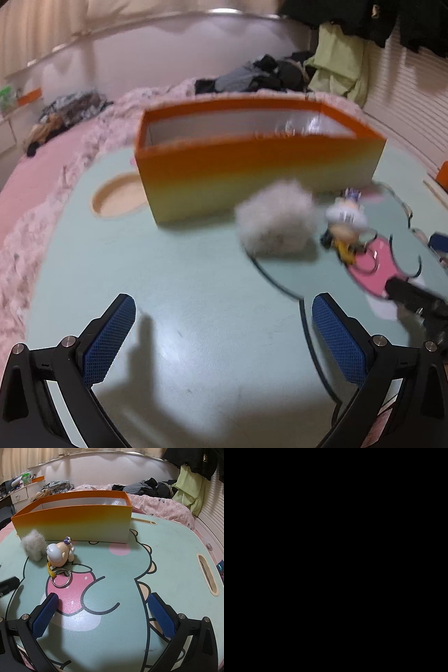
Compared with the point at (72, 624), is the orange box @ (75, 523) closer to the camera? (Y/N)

N

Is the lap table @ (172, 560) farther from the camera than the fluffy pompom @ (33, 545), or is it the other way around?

the lap table

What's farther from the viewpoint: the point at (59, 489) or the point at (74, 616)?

the point at (59, 489)

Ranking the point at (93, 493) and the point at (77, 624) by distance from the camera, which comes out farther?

the point at (93, 493)

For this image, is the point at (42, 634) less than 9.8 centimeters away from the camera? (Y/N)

Y

